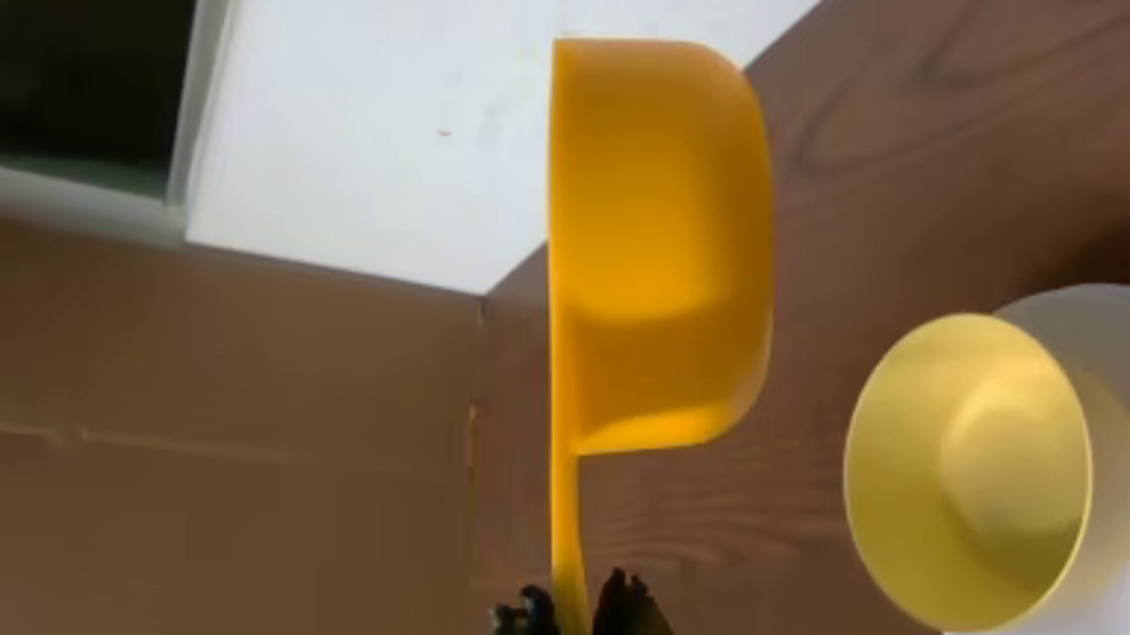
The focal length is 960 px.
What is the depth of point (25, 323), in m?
0.945
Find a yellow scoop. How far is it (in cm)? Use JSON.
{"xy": [659, 131], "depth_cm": 11.6}
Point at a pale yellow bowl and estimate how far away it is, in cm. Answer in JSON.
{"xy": [992, 444], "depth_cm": 39.1}
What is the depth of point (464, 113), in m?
0.775
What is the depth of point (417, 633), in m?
1.021
